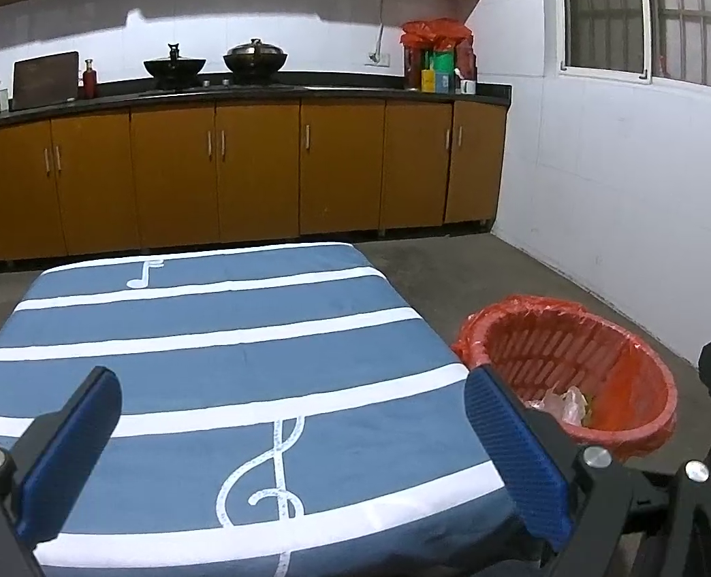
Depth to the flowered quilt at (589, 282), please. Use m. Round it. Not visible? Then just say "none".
none
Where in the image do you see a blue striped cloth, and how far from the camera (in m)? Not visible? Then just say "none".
(216, 390), 0.4 m
